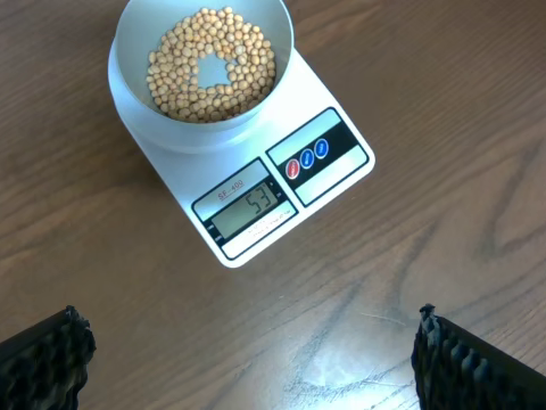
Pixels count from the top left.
For this image, determine the depth of the beans at <179, 79>. [meters] Answer in JSON. -> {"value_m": 0.276}
For this image, determine the depth of the bowl at <213, 71>. [meters] Answer in JSON. -> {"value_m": 0.283}
For this image, determine the depth of the scale at <179, 171>. [meters] Answer in JSON. -> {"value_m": 0.289}
For this image, determine the depth of the surface at <105, 190>. [meters] Answer in JSON. -> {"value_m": 0.309}
For this image, determine the depth of the desk at <480, 92>. [meters] Answer in JSON. -> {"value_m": 0.334}
For this image, determine the depth of the surface at <398, 140>. [meters] Answer in JSON. -> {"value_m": 0.325}
